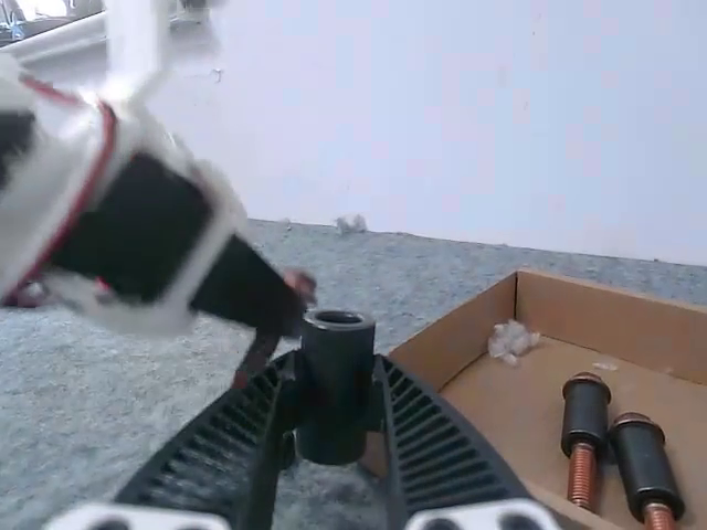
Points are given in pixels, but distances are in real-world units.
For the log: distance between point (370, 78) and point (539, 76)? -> 145 mm
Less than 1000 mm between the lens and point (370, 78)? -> yes
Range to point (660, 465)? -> 184 mm
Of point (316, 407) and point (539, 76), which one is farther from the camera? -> point (539, 76)
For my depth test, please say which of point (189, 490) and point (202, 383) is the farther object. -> point (202, 383)
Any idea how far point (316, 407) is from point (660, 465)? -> 144 mm
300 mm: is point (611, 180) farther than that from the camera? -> yes
